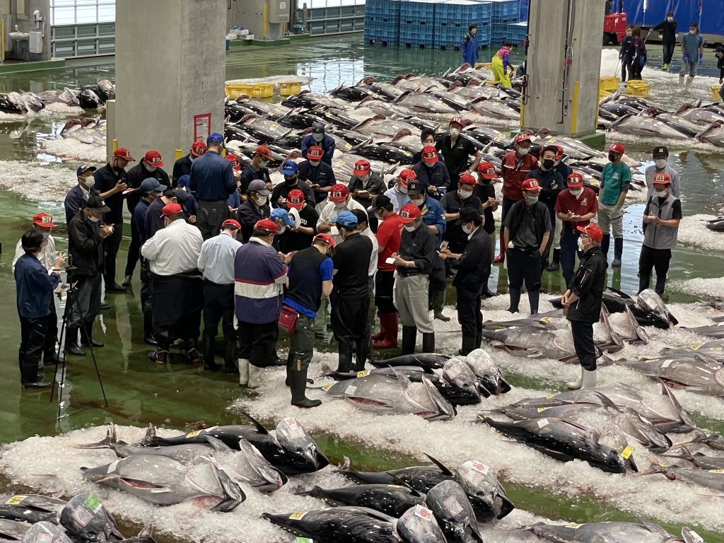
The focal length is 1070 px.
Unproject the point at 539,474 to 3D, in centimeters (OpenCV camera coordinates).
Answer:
(140, 160, 845)

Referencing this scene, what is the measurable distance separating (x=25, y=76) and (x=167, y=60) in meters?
16.9

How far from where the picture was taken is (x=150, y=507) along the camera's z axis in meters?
7.72

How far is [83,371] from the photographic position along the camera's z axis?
10.3 m

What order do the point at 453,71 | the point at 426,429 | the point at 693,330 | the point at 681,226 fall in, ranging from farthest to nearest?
the point at 453,71 → the point at 681,226 → the point at 693,330 → the point at 426,429

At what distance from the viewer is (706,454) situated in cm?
870

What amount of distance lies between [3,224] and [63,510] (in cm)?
906

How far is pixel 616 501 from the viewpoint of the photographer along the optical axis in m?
8.02

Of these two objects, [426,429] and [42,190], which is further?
[42,190]

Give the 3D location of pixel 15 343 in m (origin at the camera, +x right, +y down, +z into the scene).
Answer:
(-3.50, 0.73, 10.86)

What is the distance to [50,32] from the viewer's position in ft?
104

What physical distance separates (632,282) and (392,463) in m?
6.14

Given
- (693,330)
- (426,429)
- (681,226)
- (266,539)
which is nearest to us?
(266,539)

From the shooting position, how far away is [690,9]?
132ft

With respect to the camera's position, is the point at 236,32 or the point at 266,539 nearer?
the point at 266,539

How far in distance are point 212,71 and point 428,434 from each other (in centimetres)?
782

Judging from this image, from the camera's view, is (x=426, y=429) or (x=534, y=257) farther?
(x=534, y=257)

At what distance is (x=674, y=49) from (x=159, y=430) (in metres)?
35.9

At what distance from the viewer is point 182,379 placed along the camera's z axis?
10250 mm

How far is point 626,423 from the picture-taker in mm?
8922

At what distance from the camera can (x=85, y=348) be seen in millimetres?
10820

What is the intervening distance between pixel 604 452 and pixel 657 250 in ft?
15.8

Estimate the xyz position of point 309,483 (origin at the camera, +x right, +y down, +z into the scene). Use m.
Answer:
(-0.40, 1.60, 8.14)
